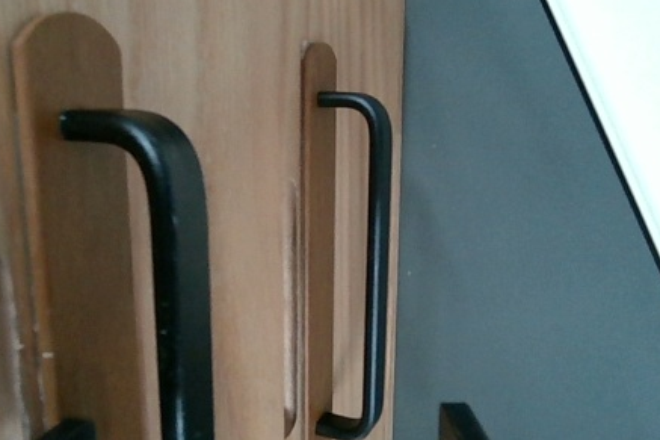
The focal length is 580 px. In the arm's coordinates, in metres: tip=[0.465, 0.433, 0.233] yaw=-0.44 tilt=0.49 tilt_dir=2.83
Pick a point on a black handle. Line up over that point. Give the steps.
Black handle: at (331, 425)
Spot straight below the gripper: (260, 413)
Gap right in the image: about -0.036 m (measured in the arm's xy plane; from this camera angle, the point appears right of the landing spot)
Gap up in the image: about -0.079 m
Image right, in the arm's axes = (cos(yaw), sin(yaw)) = (cos(-0.44), sin(-0.44)) = (0.905, -0.426)
Image up, in the arm's axes = (-sin(yaw), cos(yaw)) = (0.426, 0.905)
Move = gap right * image right + gap up * image up = -0.036 * (0.905, -0.426) + (-0.079) * (0.426, 0.905) = (-0.066, -0.056) m
Target = tip + move = (0.465, 0.433) + (-0.066, -0.056) = (0.399, 0.377) m
Distance to move = sqrt((-0.066)^2 + (-0.056)^2) = 0.087 m
Lined up already (within 0.02 m)? 0.087 >= 0.02, so no
